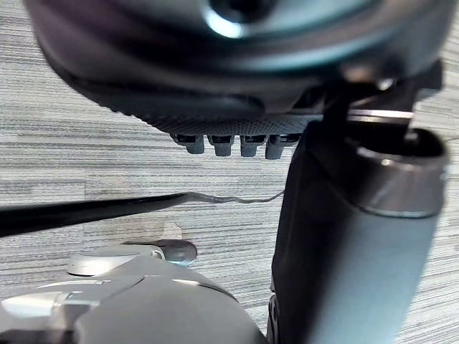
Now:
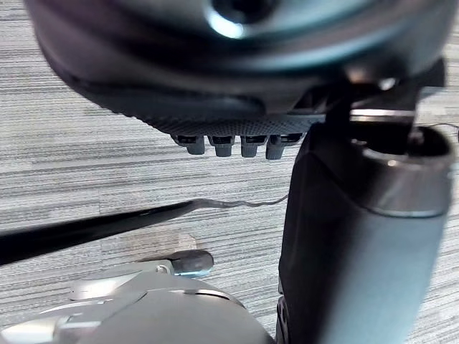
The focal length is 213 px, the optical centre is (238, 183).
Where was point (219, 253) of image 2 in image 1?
[204, 244]
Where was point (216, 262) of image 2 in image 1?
[199, 253]
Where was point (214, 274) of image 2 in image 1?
[196, 264]
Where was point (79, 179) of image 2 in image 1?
[67, 157]
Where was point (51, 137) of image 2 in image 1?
[41, 111]
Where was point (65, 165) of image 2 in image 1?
[53, 141]
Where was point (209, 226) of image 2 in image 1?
[196, 216]
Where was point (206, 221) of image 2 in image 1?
[194, 212]
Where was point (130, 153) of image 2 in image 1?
[122, 136]
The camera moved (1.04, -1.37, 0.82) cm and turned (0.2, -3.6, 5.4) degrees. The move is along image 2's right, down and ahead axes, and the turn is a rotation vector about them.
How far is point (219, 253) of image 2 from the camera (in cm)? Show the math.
Match in image 1: (204, 244)
Lens distortion: small
Without the rotation = (204, 244) rotated by (-0.2, 3.6, -5.4) degrees = (223, 247)
Shift in y = 247 − 253 = -6 px, too small to triangulate
Depth by eye ≈ 59.4 cm
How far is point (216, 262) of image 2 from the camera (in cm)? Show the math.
Match in image 1: (199, 253)
Lens distortion: small
Without the rotation = (199, 253) rotated by (-0.2, 3.6, -5.4) degrees = (219, 256)
Shift in y = 256 − 262 = -6 px, too small to triangulate
Depth by eye ≈ 58.9 cm
